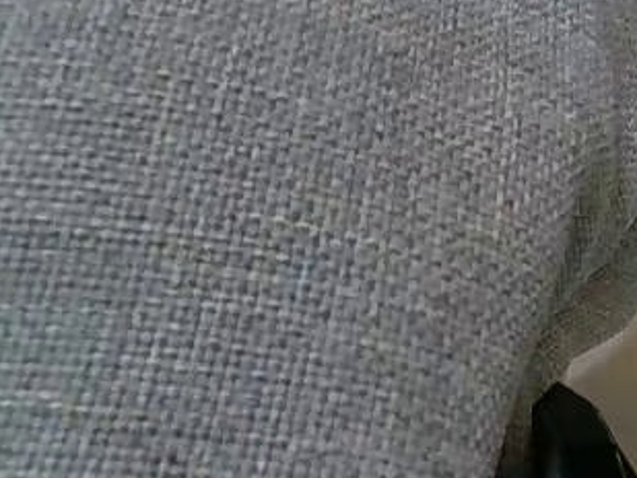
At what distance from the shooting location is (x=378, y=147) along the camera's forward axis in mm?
66

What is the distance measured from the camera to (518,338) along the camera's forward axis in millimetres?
68

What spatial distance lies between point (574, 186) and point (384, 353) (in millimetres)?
25

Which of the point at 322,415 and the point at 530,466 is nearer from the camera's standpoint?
the point at 322,415

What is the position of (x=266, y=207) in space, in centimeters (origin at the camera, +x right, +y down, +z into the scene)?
(-0.4, -0.2, 6.3)

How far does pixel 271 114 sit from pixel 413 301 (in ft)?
0.06

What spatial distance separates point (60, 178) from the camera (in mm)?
64

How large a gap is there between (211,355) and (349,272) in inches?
0.46

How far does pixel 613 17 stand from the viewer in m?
0.09

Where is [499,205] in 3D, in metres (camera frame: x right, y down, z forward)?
(0.015, -0.003, 0.068)

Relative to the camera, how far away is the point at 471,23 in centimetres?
7.4

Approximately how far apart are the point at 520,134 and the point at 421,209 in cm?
1.3

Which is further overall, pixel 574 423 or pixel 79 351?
pixel 574 423

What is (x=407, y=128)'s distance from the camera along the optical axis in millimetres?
68

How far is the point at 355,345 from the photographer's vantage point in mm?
61

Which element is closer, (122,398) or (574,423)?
(122,398)

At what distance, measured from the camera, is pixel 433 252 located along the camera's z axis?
0.07 m

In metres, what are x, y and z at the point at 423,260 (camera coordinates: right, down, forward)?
(0.008, 0.002, 0.064)

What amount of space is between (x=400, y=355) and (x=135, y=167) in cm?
2.4

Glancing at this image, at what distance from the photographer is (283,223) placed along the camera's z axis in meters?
0.06
